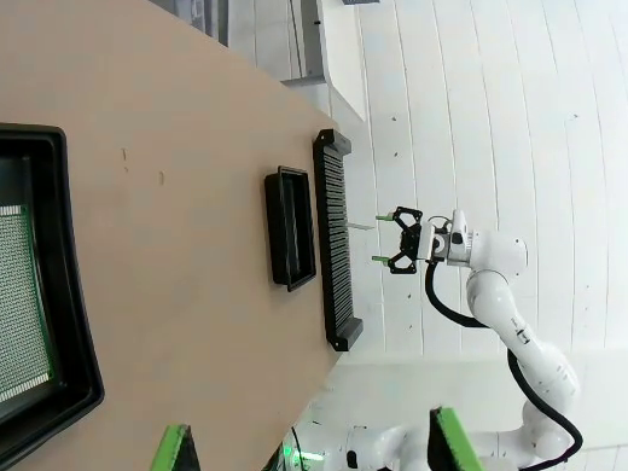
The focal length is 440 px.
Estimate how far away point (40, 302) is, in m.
0.251
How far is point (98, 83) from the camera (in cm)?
29.5
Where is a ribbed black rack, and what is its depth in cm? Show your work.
Position in the image: (330, 146)
Endpoints: (330, 129), (345, 351)
Size in the image = √((345 − 330)² + (351 − 129)²) = 223 px
Actual size ≈ 47.5 cm
Distance from the camera = focal length × actual size / size in the image = 440 × 47.5 / 223 = 93.7 cm
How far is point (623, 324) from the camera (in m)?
1.829
